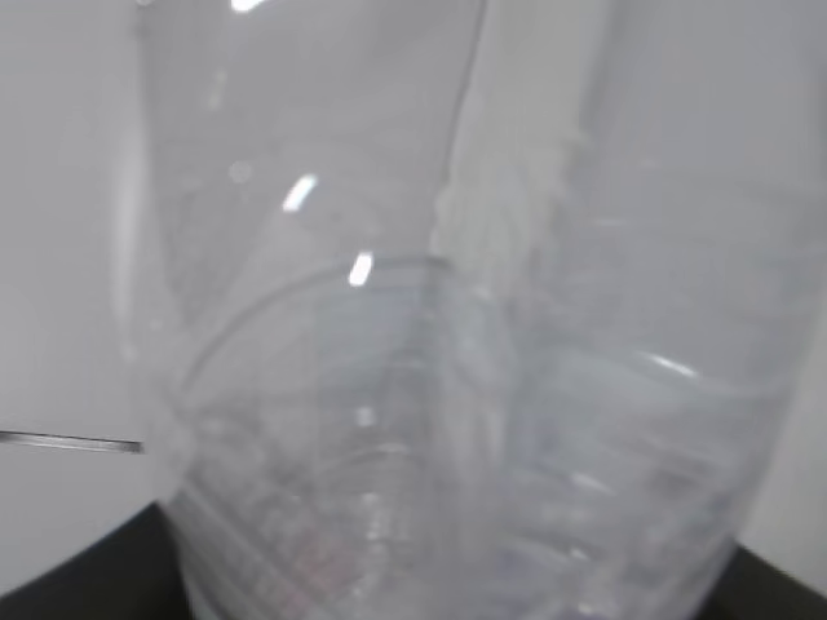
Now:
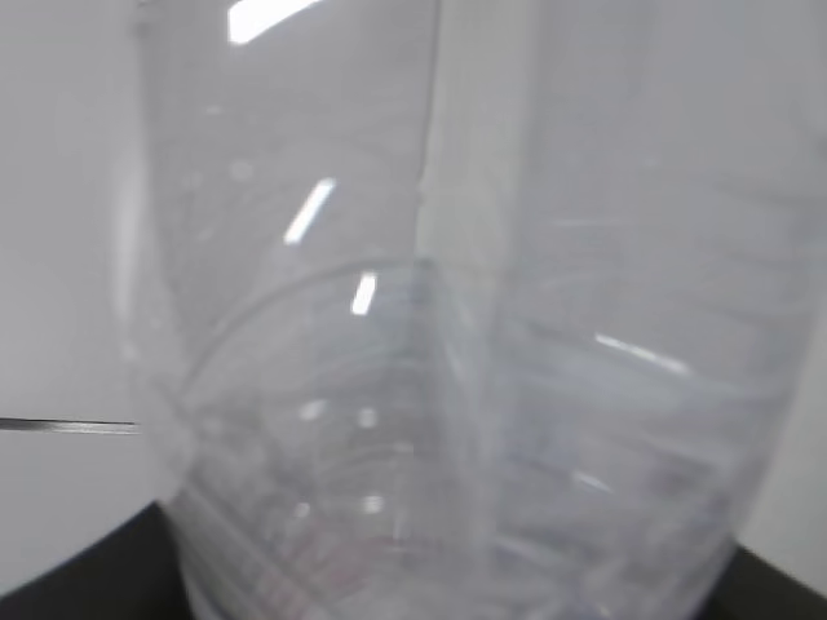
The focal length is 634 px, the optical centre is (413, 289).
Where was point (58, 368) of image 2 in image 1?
[36, 371]
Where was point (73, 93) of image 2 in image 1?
[72, 97]
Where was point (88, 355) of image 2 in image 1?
[67, 360]
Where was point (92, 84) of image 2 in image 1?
[93, 90]
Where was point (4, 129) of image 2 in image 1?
[0, 128]
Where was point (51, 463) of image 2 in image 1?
[21, 467]
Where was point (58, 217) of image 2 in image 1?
[48, 219]
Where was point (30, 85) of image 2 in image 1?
[30, 87]
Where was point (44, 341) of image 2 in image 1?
[24, 343]
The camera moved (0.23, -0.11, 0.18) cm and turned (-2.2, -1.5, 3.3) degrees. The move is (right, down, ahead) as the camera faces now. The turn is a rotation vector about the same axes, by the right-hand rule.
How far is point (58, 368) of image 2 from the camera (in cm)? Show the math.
Match in image 1: (36, 371)
Lens distortion: small
With the camera's turn undone = (36, 371) rotated by (2.2, 1.5, -3.3) degrees = (64, 366)
Shift in x = 64 − 58 = 6 px, too small to triangulate
Estimated depth ≈ 35.3 cm
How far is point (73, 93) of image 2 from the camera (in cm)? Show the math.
Match in image 1: (72, 97)
Lens distortion: small
With the camera's turn undone = (72, 97) rotated by (2.2, 1.5, -3.3) degrees = (78, 93)
Shift in x = 78 − 73 = 5 px, too small to triangulate
Estimated depth ≈ 35.8 cm
